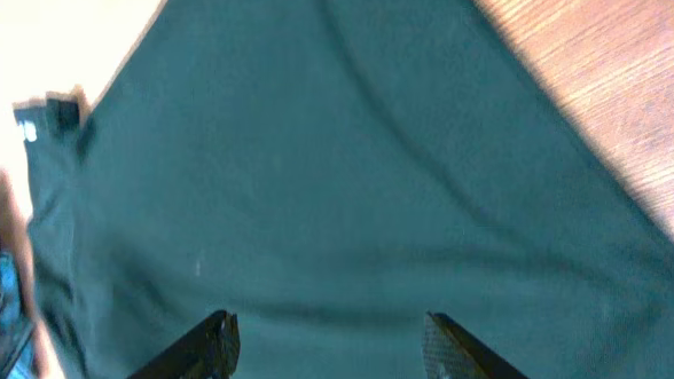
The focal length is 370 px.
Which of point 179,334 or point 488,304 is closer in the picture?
point 488,304

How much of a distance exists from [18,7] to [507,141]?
590 millimetres

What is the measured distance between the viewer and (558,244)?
0.617ft

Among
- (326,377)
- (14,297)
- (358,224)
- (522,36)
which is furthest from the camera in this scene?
(14,297)

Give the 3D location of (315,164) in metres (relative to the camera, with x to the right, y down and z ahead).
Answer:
(-0.015, -0.017, 0.257)

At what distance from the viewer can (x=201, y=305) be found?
33.3 centimetres

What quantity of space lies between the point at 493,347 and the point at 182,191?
0.890ft

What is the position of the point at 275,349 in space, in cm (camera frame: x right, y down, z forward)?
(-4.8, 12.7, 29.1)

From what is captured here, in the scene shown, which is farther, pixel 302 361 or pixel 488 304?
pixel 302 361

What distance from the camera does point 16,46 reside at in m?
0.471

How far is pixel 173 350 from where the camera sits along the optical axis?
0.068 meters

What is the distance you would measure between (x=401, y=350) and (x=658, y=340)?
0.129 meters

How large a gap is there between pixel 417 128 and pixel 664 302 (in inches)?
5.60

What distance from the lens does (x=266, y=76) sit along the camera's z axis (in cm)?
27.1

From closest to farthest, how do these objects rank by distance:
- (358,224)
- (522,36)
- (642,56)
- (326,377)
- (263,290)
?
(642,56)
(522,36)
(358,224)
(326,377)
(263,290)

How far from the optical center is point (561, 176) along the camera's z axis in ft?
0.607

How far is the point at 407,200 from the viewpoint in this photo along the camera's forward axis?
22.6 centimetres

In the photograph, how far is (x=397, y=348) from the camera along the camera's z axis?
0.781 ft

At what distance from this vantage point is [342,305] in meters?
0.256

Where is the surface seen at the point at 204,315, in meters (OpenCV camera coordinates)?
(-0.119, 0.114, 0.331)

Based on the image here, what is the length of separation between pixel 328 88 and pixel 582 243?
0.556 feet

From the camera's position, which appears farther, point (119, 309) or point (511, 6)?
point (119, 309)

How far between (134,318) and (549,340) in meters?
0.386
